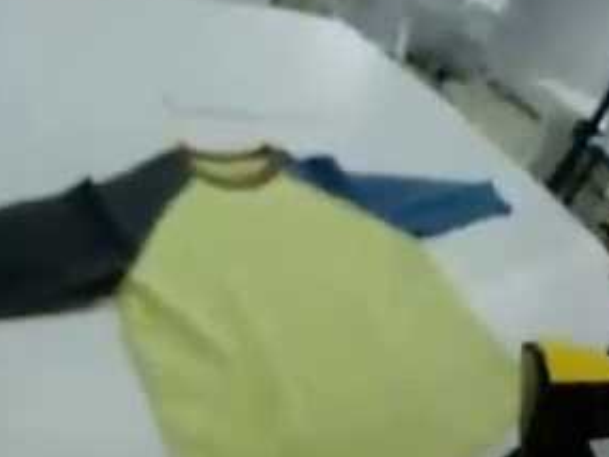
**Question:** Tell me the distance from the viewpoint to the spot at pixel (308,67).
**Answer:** 35.5 inches

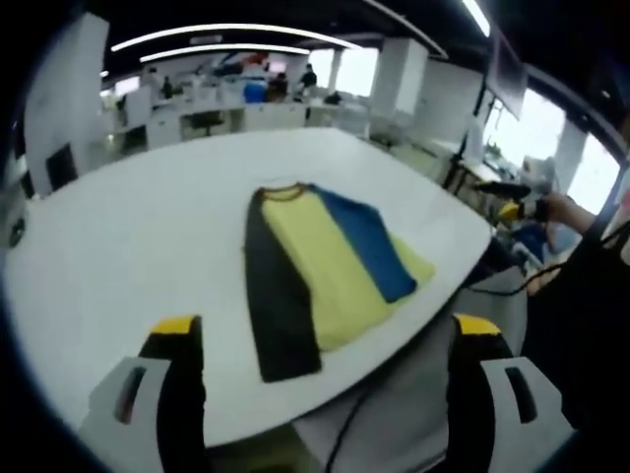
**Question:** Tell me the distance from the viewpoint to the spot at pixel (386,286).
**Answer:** 15.0 inches

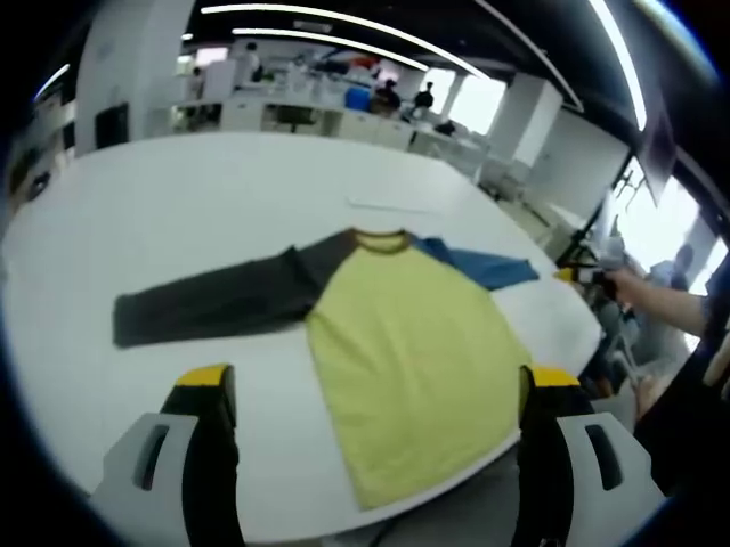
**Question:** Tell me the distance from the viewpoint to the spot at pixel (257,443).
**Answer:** 6.9 inches

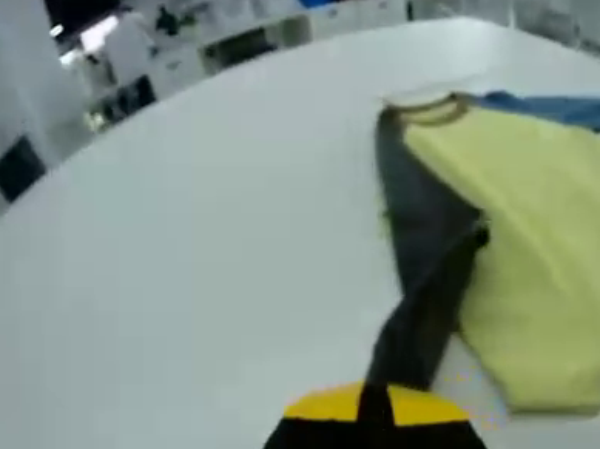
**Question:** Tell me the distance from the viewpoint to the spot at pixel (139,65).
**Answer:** 75.2 inches

